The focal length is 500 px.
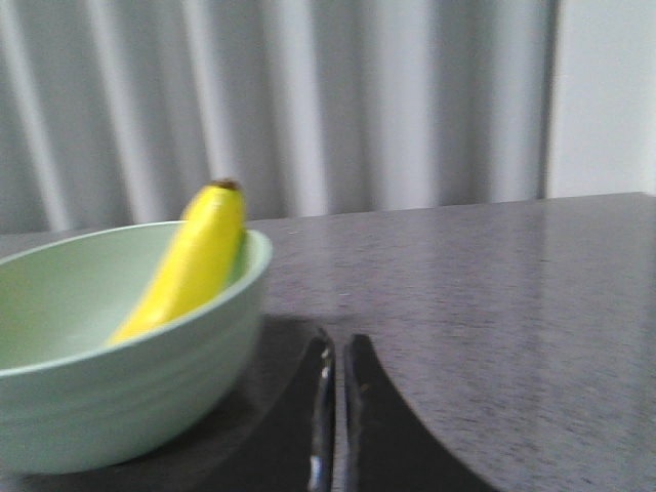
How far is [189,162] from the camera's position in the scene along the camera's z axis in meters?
0.737

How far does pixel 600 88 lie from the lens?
59.8 cm

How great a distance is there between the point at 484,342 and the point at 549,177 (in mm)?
374

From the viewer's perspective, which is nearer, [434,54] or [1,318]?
[1,318]

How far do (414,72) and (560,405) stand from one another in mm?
457

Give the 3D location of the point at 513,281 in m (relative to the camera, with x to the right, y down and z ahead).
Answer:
(0.158, 0.040, 0.441)

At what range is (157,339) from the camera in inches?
8.61

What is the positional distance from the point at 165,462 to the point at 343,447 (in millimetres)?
216

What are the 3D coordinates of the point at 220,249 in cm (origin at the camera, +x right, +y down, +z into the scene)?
(-7.3, 0.9, 33.0)

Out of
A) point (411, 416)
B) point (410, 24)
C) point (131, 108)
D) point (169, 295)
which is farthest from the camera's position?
point (131, 108)

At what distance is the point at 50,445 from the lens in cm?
22.2

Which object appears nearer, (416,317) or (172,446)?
(172,446)

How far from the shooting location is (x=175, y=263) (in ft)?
1.054

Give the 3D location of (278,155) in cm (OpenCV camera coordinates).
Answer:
(-7.8, -11.5, 72.3)

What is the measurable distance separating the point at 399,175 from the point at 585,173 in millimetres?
232

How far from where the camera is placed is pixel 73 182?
0.761 meters

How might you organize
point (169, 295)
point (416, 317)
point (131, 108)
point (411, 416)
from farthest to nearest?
point (131, 108)
point (416, 317)
point (169, 295)
point (411, 416)

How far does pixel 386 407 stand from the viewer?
0.082 meters

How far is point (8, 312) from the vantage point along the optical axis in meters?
0.337

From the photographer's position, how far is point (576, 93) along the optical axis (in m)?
0.605

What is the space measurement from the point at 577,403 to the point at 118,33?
671mm

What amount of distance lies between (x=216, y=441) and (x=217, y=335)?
8.2 cm

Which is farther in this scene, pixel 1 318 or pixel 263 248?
pixel 1 318
